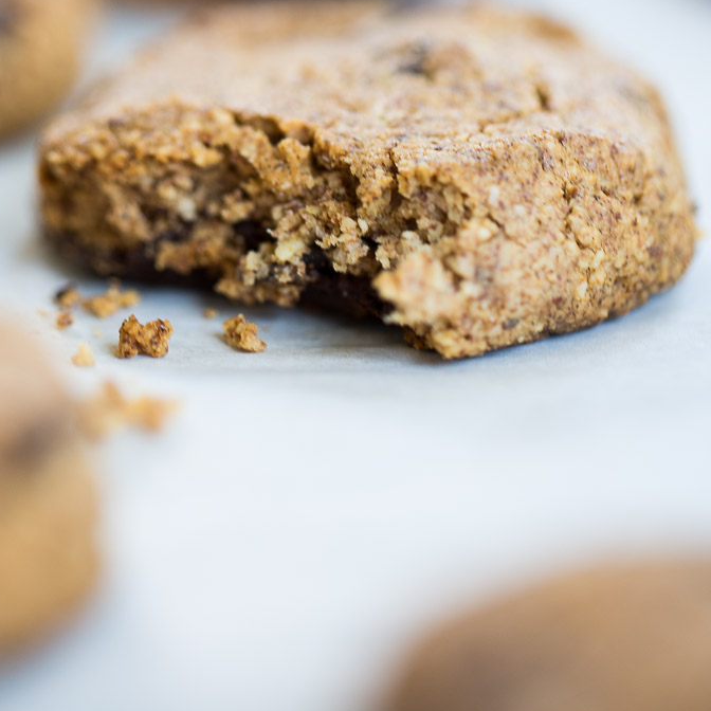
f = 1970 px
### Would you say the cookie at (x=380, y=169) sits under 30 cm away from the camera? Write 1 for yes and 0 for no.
1

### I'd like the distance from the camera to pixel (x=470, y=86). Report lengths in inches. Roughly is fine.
approximately 7 in

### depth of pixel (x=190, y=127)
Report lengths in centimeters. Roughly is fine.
approximately 17 cm

